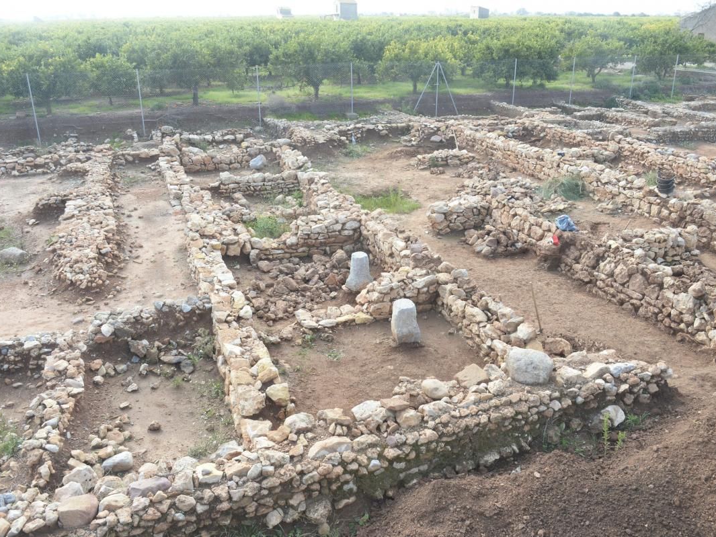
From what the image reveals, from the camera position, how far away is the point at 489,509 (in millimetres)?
5428

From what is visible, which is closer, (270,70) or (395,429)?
(395,429)

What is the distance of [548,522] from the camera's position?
5.26m

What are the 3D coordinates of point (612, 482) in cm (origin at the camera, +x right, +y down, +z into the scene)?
(237, 200, 560)

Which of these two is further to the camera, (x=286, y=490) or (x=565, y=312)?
(x=565, y=312)

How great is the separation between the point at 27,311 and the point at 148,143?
1263 centimetres

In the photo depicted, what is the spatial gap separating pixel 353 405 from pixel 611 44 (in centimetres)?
4471

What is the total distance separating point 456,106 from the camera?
30788 millimetres

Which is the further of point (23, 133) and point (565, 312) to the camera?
point (23, 133)

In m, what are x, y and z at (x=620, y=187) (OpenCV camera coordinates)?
(6.36, -1.95, 14.56)

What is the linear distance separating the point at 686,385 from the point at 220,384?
235 inches

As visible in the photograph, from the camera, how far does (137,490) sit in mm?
5502

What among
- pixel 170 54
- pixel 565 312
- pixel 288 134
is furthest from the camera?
pixel 170 54

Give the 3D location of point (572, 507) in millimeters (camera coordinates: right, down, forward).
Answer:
(1917, 2133, 5391)

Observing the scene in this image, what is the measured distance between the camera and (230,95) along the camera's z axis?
3144 cm

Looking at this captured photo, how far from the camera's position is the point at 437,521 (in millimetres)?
5364

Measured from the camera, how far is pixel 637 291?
995 cm

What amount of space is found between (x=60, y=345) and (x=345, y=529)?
5.25m

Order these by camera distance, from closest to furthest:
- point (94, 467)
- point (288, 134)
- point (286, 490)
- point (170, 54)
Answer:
point (286, 490), point (94, 467), point (288, 134), point (170, 54)

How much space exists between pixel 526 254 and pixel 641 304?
298cm

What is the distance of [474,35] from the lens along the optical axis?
4613 cm

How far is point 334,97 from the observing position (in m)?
30.9

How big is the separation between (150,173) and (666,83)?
109ft
